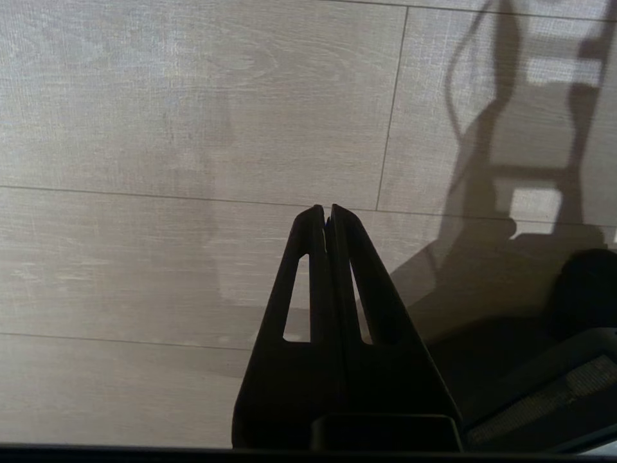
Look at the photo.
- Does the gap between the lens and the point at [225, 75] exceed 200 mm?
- Yes
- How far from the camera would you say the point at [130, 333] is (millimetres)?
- Depth: 517 mm.
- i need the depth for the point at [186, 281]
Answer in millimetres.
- About 487 mm.
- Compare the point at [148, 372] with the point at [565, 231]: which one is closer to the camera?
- Should be the point at [565, 231].
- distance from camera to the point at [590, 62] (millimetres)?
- Approximately 401 mm.
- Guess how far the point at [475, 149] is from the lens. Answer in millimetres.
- I'd say 432 mm.
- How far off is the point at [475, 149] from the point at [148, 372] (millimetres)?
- Just about 479 mm.
